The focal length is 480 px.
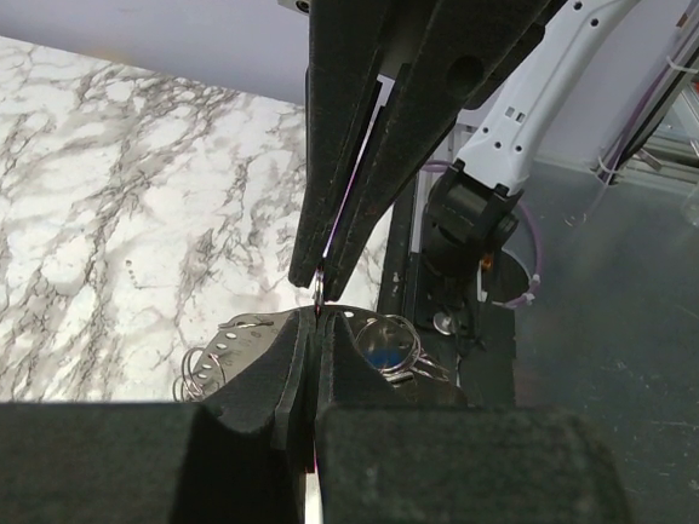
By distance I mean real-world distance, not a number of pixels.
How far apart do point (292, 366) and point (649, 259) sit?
27.27 inches

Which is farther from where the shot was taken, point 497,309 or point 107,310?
point 497,309

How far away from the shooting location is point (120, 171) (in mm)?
592

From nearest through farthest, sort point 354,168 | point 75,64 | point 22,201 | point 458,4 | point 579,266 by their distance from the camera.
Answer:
point 458,4
point 354,168
point 22,201
point 579,266
point 75,64

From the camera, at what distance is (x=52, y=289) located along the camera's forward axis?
471 millimetres

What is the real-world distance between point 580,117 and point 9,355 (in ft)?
2.55

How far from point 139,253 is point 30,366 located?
0.15m

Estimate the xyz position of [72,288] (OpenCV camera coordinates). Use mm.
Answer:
(-283, 27, 476)

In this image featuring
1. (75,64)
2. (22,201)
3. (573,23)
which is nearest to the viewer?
(573,23)

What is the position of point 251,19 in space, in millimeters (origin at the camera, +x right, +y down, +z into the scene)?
(-145, -357, 693)

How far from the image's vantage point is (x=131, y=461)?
31 mm

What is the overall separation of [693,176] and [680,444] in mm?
515

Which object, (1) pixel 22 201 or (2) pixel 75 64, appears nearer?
(1) pixel 22 201

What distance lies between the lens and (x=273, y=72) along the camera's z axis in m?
0.75

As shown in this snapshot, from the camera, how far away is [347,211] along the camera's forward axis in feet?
0.43

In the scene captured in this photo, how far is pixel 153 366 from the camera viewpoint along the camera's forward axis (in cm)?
43.8

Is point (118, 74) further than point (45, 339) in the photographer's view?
Yes

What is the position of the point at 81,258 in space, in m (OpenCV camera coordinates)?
(-0.287, -0.004, 0.500)

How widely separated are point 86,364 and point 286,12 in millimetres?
539

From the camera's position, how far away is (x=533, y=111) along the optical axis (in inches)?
16.34

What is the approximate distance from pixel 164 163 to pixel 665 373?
2.133ft

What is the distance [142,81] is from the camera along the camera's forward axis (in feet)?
2.37

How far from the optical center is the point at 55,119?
25.04 inches
